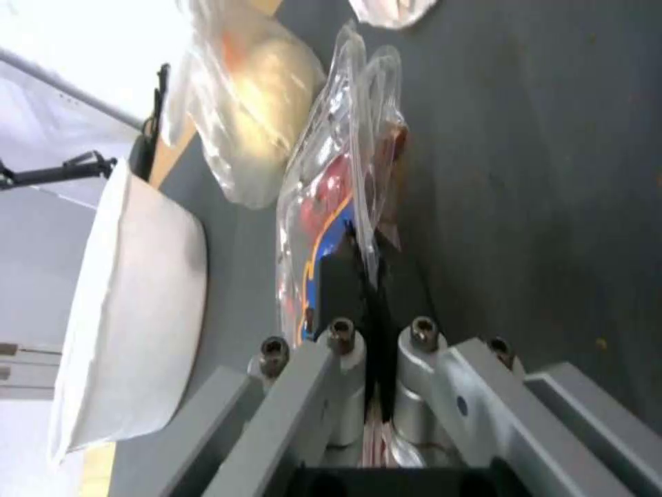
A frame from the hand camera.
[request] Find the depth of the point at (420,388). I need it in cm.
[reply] 8.8
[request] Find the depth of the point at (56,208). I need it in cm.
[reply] 107.8
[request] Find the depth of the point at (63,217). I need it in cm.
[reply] 108.1
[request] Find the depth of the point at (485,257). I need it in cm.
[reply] 14.1
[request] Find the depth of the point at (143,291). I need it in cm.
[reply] 28.9
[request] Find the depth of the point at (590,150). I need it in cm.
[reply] 12.0
